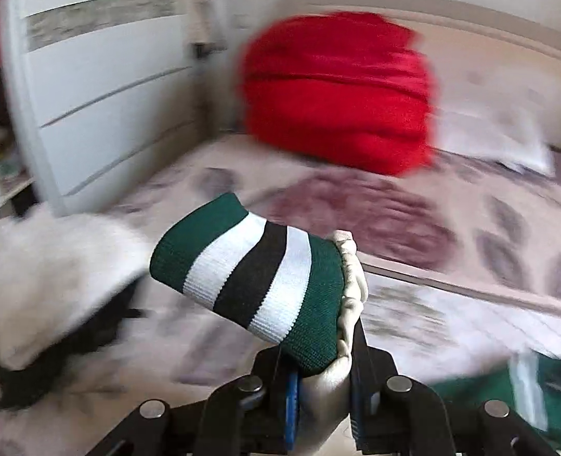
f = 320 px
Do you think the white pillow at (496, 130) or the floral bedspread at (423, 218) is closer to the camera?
The floral bedspread
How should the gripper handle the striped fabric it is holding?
Keep a gentle but firm pinch on the fabric and lift it slowly so it doesn't slip or snag.
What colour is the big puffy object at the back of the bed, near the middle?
The big puffy object is bright red.
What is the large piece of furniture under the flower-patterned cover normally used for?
Sleeping or resting
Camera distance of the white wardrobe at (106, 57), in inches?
About 40.6 inches
